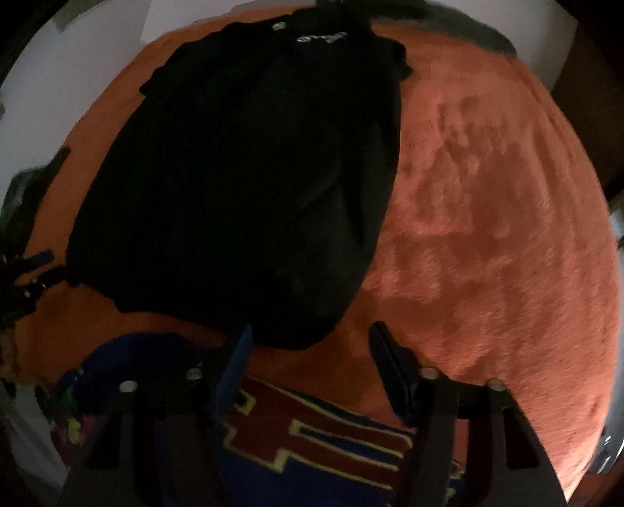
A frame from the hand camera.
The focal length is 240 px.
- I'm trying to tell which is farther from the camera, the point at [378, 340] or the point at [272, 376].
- The point at [272, 376]
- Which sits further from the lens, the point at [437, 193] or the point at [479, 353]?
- The point at [437, 193]
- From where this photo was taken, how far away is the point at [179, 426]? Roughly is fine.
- Approximately 48 millimetres
